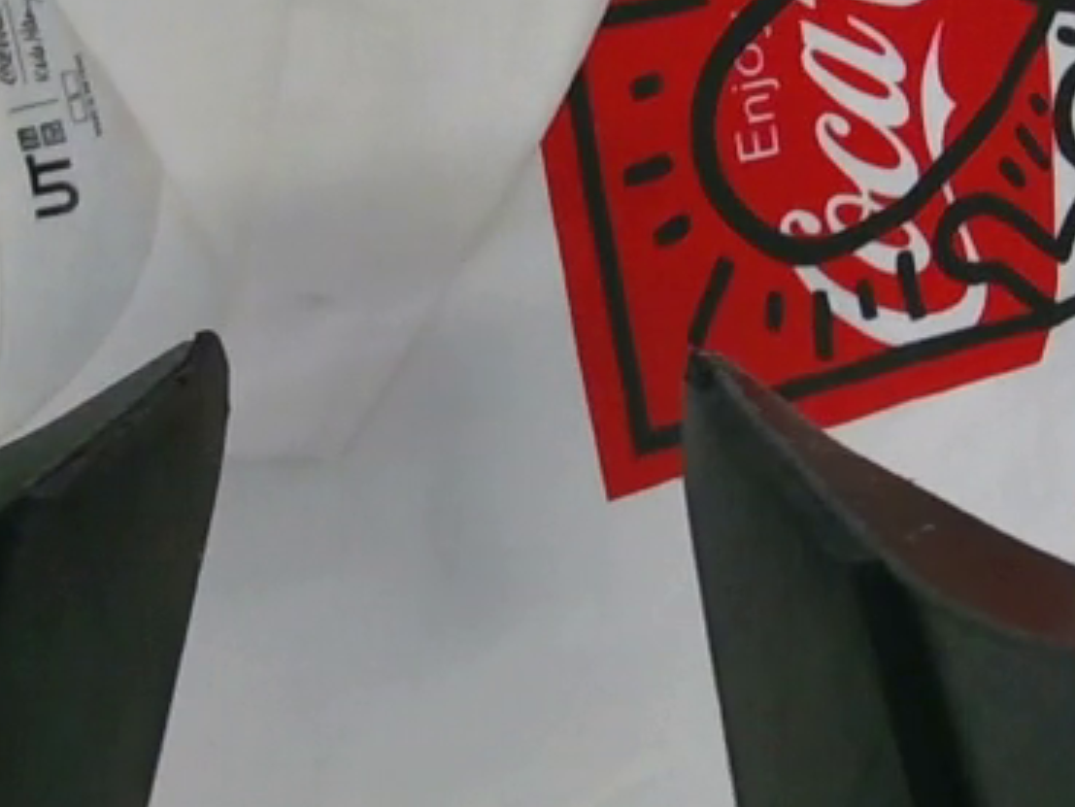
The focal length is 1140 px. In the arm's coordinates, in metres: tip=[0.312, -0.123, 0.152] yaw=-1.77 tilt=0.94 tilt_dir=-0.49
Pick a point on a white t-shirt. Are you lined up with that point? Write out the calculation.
White t-shirt: at (1009, 45)
Where the gripper would land if lowered vertically: (268, 312)
Error right in the image: about 0.226 m
Error up in the image: about 0.081 m
Image right, in the arm's axes = (cos(yaw), sin(yaw)) = (cos(-1.77), sin(-1.77)) = (-0.198, -0.980)
Image up, in the arm's axes = (-sin(yaw), cos(yaw)) = (0.980, -0.198)
Move = error right * image right + error up * image up = 0.226 * (-0.198, -0.980) + 0.081 * (0.980, -0.198) = (0.035, -0.238) m
New position = tip + move = (0.312, -0.123) + (0.035, -0.238) = (0.347, -0.361) m
Length of the move = sqrt(0.035^2 + (-0.238)^2) = 0.241 m
Lined up (within 0.02 m)? 0.241 >= 0.02, so no
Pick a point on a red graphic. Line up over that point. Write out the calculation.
Red graphic: at (892, 123)
Where the gripper would land if lowered vertically: (268, 312)
Error right in the image: about 0.183 m
Error up in the image: about 0.055 m
Image right, in the arm's axes = (cos(yaw), sin(yaw)) = (cos(-1.77), sin(-1.77)) = (-0.198, -0.980)
Image up, in the arm's axes = (-sin(yaw), cos(yaw)) = (0.980, -0.198)
Move = error right * image right + error up * image up = 0.183 * (-0.198, -0.980) + 0.055 * (0.980, -0.198) = (0.018, -0.190) m
New position = tip + move = (0.312, -0.123) + (0.018, -0.190) = (0.330, -0.313) m
Length of the move = sqrt(0.018^2 + (-0.190)^2) = 0.191 m
Lined up before moving (within 0.02 m)? 0.191 >= 0.02, so no
